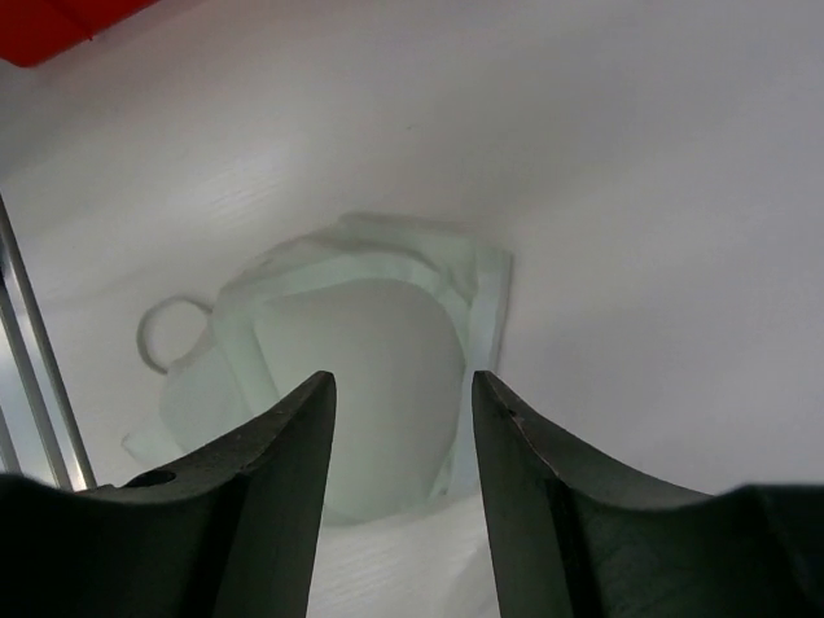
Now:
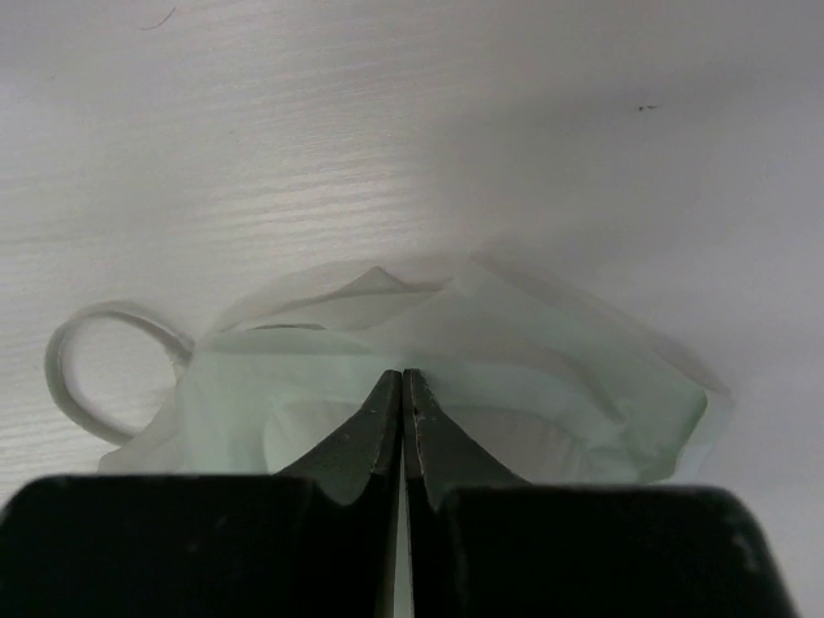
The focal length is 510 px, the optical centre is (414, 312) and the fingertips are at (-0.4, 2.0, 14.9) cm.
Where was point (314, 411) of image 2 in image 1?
[277, 302]
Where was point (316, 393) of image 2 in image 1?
[277, 293]
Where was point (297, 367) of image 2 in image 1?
[266, 286]
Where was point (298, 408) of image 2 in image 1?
[269, 302]
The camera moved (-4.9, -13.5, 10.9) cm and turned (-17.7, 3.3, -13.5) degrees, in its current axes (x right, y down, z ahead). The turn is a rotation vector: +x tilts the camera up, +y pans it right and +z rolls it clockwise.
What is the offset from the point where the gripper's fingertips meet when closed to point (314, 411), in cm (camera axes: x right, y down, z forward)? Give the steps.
Same point in image 1: (277, 302)
Lens distortion: small
Corrected for the turn = (277, 302) rotated by (17.7, -3.3, 13.5) degrees = (261, 99)
Disparity in y = 99 - 411 = -312 px
Pixels from centre = 99 - 312 = -213 px
Depth = (focal length × move down - pixels from centre × move ahead) / disparity = (510 × (-13.5) - (-213) × 10.9) / (-312) = (-6885 - (-2321.7)) / (-312) = -4563.3 / (-312) = 14.6 cm
Right of the camera = (x - centre x) × depth / focal length = (314 - 414) × 14.6 / 510 = -2.9 cm
Down from the camera = (y - centre y) × depth / focal length = (411 - 312) × 14.6 / 510 = 2.8 cm
Offset = (right, down, depth) - fingertips = (-2.9, 2.8, 14.6) - (-0.4, 2.0, 14.9) = (-2.5, 0.8, -0.3) cm
Between the fingers? maybe
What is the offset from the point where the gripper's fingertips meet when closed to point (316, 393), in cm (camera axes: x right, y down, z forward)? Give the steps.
Same point in image 1: (277, 293)
Lens distortion: small
Corrected for the turn = (277, 293) rotated by (17.7, -3.3, 13.5) degrees = (262, 88)
Disparity in y = 88 - 393 = -305 px
Pixels from centre = 88 - 312 = -224 px
Depth = (focal length × move down - pixels from centre × move ahead) / disparity = (510 × (-13.5) - (-224) × 10.9) / (-305) = (-6885 - (-2441.6)) / (-305) = -4443.4 / (-305) = 14.6 cm
Right of the camera = (x - centre x) × depth / focal length = (316 - 414) × 14.6 / 510 = -2.8 cm
Down from the camera = (y - centre y) × depth / focal length = (393 - 312) × 14.6 / 510 = 2.3 cm
Offset = (right, down, depth) - fingertips = (-2.8, 2.3, 14.6) - (-0.4, 2.0, 14.9) = (-2.4, 0.3, -0.3) cm
Between the fingers? maybe
